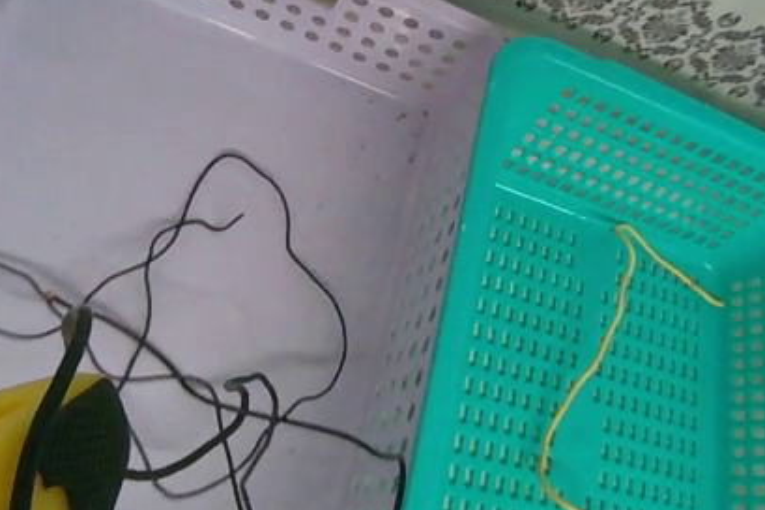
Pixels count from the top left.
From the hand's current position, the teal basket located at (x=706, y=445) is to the right.
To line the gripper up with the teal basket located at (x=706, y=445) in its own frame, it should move 134 mm right and 289 mm down.
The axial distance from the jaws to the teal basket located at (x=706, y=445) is 255 mm.
